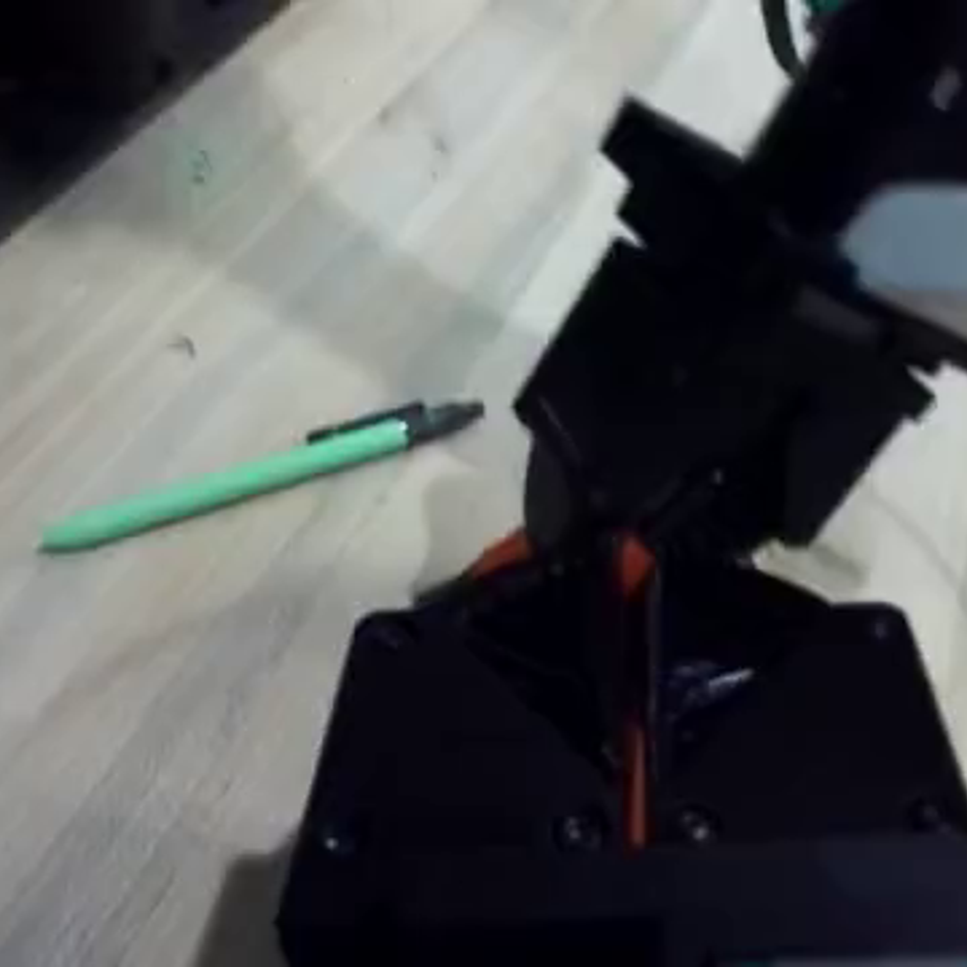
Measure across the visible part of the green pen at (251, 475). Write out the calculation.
Physical span ≈ 14.8 cm
Edge pixels: (41, 540), (483, 404)
Apparent span = √((483 - 41)² + (540 - 404)²) = 462 px
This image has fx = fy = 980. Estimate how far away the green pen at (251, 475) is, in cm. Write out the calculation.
Depth = focal length × physical span / apparent span = 980 × 14.8 / 462 = 31.4 cm
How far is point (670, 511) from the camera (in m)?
0.237
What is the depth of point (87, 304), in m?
0.327
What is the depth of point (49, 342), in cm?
31.6
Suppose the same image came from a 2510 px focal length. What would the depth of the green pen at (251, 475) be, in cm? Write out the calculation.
Depth = focal length × physical span / apparent span = 2510 × 14.8 / 462 = 80.4 cm
